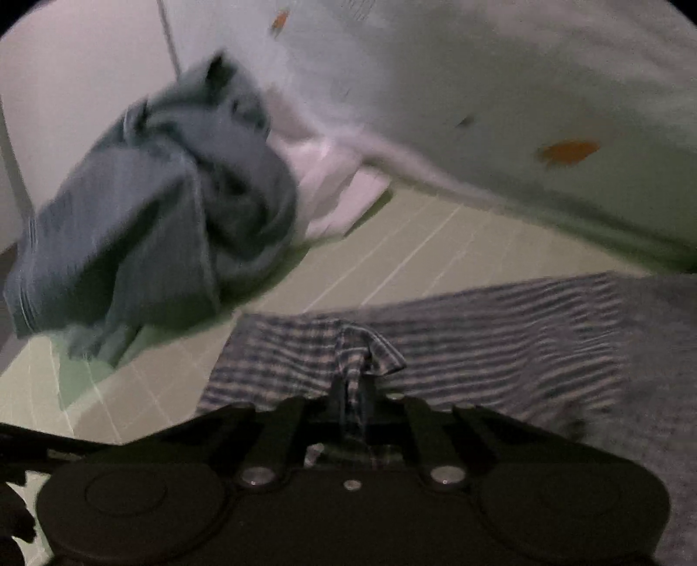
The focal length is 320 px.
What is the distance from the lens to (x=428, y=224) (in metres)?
0.350

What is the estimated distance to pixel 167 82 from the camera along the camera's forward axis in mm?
487

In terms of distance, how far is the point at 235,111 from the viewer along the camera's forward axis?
1.087 ft

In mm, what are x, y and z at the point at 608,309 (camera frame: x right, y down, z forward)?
(205, 5, 204)

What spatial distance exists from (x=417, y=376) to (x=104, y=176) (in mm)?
364

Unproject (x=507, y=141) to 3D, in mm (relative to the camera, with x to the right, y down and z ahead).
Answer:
(161, -170, 283)

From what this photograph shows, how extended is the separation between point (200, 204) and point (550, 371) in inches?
12.38

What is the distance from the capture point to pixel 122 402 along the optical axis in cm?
21.3

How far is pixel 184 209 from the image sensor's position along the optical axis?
0.259 meters

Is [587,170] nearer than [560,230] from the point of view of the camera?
Yes

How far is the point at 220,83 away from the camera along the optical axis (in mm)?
330

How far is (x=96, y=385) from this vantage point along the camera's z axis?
0.227 meters

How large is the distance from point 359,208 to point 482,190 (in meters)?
0.151

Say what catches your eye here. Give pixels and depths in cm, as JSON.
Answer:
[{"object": "white folded cloth", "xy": [330, 191], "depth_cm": 38.7}, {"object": "green gridded sheet", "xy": [417, 252], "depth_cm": 31.5}, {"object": "blue-and-white checked garment", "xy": [479, 330], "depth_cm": 21.4}]

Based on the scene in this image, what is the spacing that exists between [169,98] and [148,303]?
267mm

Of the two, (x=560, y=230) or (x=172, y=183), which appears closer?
(x=172, y=183)

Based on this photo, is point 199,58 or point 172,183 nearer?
point 172,183

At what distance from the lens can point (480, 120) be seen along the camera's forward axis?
28.9 cm
